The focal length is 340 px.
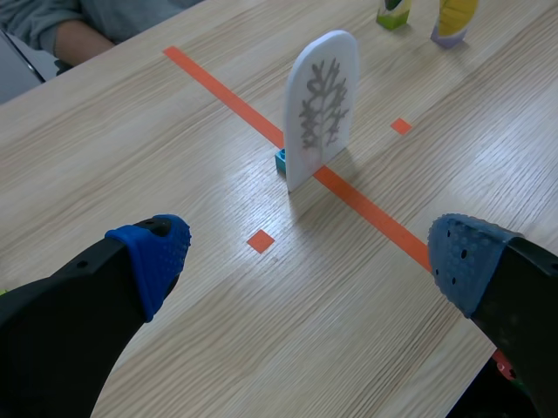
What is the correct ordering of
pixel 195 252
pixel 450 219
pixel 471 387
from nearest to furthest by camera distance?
1. pixel 450 219
2. pixel 471 387
3. pixel 195 252

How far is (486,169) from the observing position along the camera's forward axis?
365 millimetres

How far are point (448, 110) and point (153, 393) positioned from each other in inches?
16.86

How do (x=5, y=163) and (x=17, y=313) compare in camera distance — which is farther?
(x=5, y=163)

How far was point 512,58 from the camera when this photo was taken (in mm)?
444

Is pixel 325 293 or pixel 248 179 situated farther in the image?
pixel 248 179

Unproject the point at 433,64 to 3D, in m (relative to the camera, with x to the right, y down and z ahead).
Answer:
(0.199, -0.199, 0.446)

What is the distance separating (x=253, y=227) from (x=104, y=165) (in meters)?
0.193

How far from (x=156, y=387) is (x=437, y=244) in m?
0.263

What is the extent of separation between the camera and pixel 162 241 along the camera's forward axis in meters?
0.100

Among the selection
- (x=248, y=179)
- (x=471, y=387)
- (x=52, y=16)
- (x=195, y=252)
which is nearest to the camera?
(x=471, y=387)

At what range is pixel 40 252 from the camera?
1.121 ft

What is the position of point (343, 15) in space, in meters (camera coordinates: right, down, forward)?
(0.090, -0.297, 0.502)

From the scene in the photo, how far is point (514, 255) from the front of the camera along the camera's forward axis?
0.081m

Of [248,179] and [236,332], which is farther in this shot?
[248,179]

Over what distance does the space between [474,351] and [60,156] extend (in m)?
0.473

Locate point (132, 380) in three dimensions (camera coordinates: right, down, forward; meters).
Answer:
(-0.124, 0.137, 0.282)

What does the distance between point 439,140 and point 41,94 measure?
508 millimetres

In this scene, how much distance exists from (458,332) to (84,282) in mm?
301

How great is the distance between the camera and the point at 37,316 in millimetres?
64

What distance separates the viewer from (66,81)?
1.510 ft

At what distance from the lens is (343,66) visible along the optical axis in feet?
0.931

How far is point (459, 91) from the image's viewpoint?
42.2 cm
